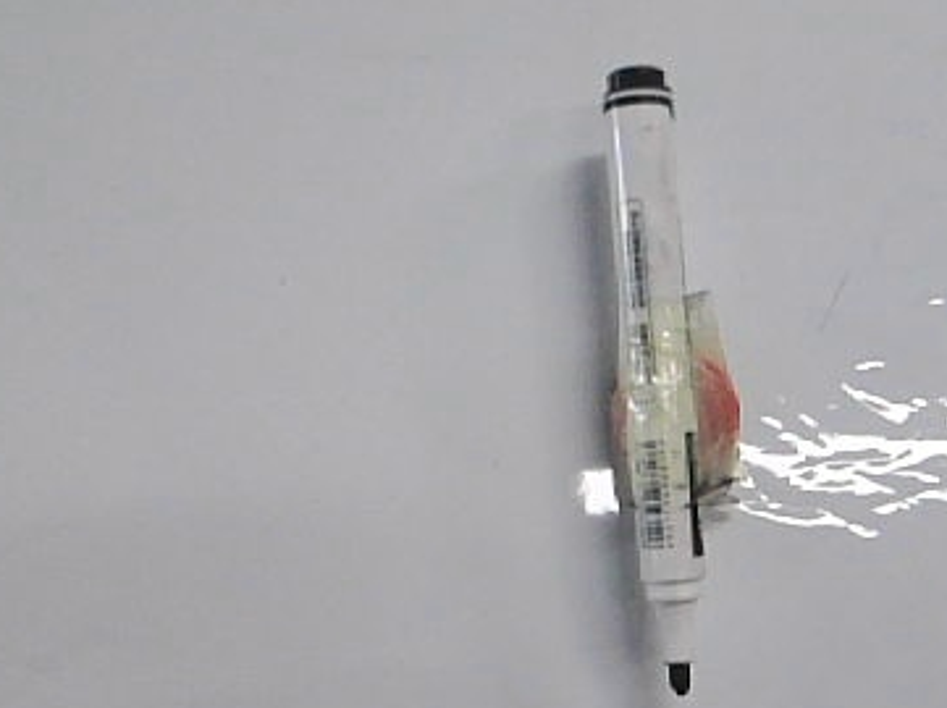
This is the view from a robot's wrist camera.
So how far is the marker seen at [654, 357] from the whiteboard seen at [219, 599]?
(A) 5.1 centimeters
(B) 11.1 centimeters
B
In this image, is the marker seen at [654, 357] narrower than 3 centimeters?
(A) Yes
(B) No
A
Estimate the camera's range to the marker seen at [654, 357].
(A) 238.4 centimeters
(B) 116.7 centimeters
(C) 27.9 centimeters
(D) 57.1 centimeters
C
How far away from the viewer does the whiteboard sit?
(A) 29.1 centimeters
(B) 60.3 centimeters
A
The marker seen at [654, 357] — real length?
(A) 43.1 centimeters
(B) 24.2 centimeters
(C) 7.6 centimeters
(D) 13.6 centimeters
D
